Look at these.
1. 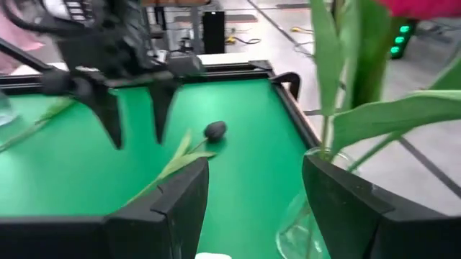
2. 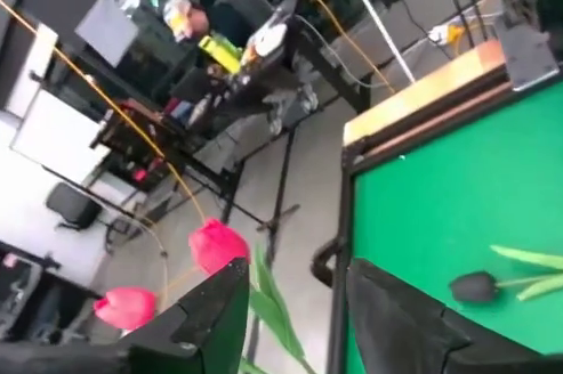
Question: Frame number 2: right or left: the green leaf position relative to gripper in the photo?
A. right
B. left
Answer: A.

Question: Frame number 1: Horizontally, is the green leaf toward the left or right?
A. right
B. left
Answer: A.

